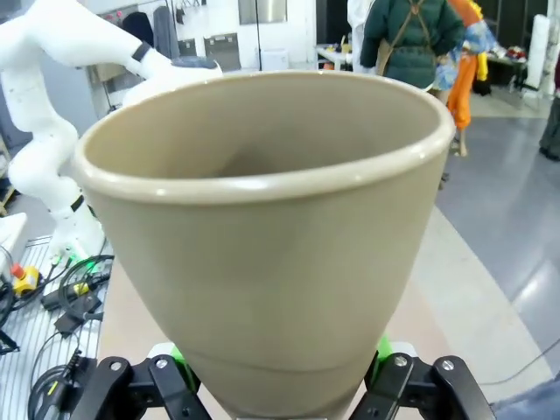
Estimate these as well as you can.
Q1. distance from camera to the point at (426, 87) (m)?
A1. 1.61

Q2. Could you tell me how far apart the point at (426, 87) and the point at (80, 126) really are (m)?
A2. 3.84

Q3. Is the point at (447, 249) at a shallower depth than the point at (486, 17)? Write 1 for yes and 0 for no.
A3. 1

Q4. Check if the point at (436, 89) is closer to camera than the point at (270, 33). Write 1 for yes and 0 for no.
A4. 1

Q5. The point at (80, 126) — depth (m)?
A5. 3.32

Q6. Work out how far the point at (270, 33) is from the point at (486, 17). In m, please.
A6. 3.62

Q7. From this vantage point, how far off is the point at (521, 152) (m)?
A7. 2.66

